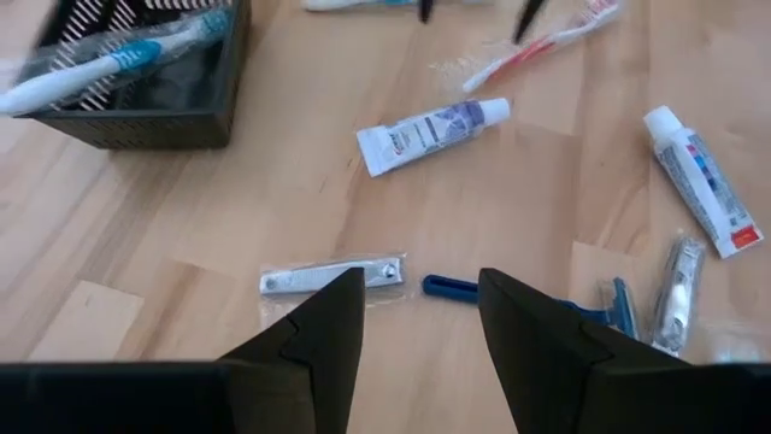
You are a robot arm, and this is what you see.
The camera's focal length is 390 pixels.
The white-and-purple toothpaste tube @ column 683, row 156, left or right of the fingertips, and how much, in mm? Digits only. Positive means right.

175

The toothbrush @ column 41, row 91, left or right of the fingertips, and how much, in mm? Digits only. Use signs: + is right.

-193

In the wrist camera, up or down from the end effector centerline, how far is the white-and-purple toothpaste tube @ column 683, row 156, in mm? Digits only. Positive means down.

-10

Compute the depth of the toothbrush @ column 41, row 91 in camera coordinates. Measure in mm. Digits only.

203

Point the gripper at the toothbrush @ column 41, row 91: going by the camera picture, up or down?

up

